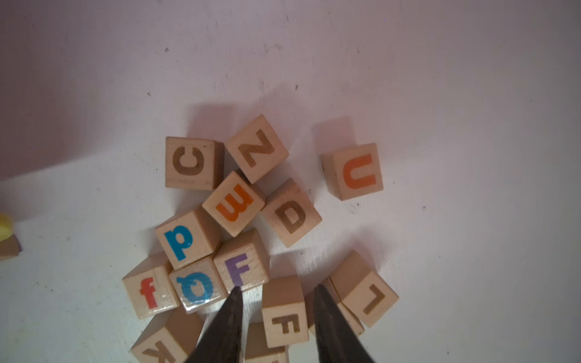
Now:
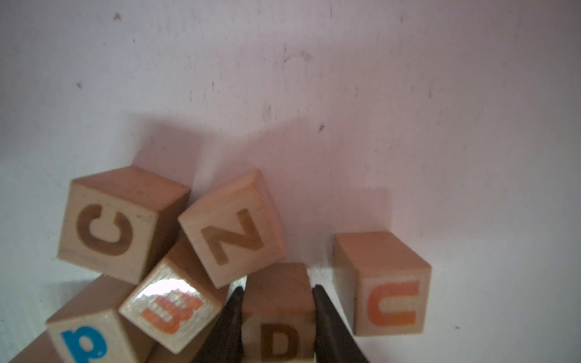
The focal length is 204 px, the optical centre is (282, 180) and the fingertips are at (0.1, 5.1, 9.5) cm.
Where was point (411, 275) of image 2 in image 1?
[365, 150]
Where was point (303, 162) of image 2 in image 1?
[290, 111]
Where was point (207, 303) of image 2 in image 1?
[253, 197]
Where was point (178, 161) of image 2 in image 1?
[214, 127]
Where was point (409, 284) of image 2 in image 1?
[365, 156]
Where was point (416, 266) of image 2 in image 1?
[366, 146]
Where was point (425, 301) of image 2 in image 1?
[378, 166]
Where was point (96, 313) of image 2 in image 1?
[184, 215]
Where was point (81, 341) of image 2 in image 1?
[177, 237]
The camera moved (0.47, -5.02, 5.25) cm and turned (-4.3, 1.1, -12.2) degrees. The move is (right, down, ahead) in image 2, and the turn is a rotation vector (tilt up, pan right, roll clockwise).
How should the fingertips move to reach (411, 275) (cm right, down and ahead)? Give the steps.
Same point in image 1: (365, 150)
Lens distortion: small, but non-square pixels can throw off triangulation
Estimated depth: about 7.8 cm
Right of the camera: about 5.0 cm
Down from the camera: about 3.4 cm
Offset = (right, down, depth) - fingertips = (5.0, 3.4, 7.8) - (0.1, 5.1, 9.5) = (4.9, -1.7, -1.7) cm
Between the fingers? no
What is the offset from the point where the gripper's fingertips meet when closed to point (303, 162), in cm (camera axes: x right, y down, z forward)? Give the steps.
Same point in image 1: (290, 111)
Lens distortion: small
With the camera's turn undone = (290, 111) rotated by (4.3, -1.1, 12.2) degrees = (303, 97)
Disparity in y = 97 - 162 = -65 px
Pixels from centre = 97 - 180 = -83 px
Depth = (focal length * move down - pixels from centre * move ahead) / disparity = (204 * (-5.02) - (-83) * 5.25) / (-65) = (-1024.08 - (-435.75)) / (-65) = -588.33 / (-65) = 9.1 cm
Right of the camera = (x - centre x) * depth / focal length = (303 - 282) * 9.1 / 204 = 0.9 cm
Down from the camera = (y - centre y) * depth / focal length = (162 - 180) * 9.1 / 204 = -0.8 cm
Offset = (right, down, depth) - fingertips = (0.9, -0.8, 9.1) - (0.1, 5.1, 9.5) = (0.8, -5.9, -0.4) cm
Between the fingers? no
